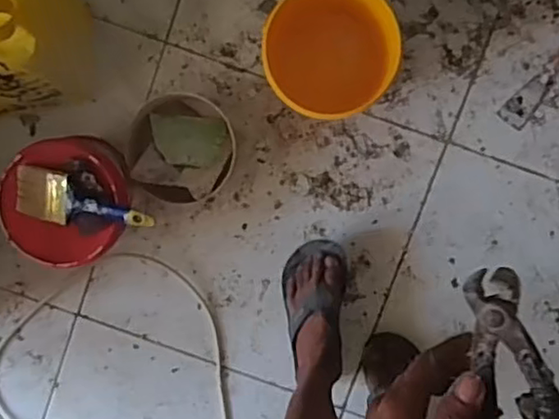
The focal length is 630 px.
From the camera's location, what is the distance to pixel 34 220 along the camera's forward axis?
887 mm

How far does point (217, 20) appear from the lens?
102.7cm

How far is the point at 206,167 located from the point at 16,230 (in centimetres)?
29.1

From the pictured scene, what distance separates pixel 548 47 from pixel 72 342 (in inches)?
36.95

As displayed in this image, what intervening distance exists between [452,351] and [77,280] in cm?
79.9

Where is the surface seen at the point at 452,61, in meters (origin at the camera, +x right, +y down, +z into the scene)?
(0.278, -0.238, 1.027)

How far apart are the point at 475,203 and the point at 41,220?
26.88 inches

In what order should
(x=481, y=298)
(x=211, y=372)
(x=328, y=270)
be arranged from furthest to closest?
(x=211, y=372), (x=328, y=270), (x=481, y=298)

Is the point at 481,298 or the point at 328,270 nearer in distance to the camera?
the point at 481,298

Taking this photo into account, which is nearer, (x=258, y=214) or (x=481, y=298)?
(x=481, y=298)

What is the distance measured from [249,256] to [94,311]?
0.288 m

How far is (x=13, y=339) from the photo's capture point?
1.110 m

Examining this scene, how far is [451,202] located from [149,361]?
1.924ft

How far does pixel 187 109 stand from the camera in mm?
1022

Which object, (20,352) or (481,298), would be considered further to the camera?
(20,352)

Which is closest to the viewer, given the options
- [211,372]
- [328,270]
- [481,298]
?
[481,298]

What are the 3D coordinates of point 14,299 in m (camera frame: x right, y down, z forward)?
(-0.464, 0.158, 1.104)

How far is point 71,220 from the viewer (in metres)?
0.873

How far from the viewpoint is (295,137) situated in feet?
3.444

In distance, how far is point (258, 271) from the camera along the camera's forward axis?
1088mm

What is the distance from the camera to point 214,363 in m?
1.096

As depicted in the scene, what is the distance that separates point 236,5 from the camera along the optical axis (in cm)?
102.1

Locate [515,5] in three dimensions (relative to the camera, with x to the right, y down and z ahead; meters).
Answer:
(0.373, -0.324, 1.012)
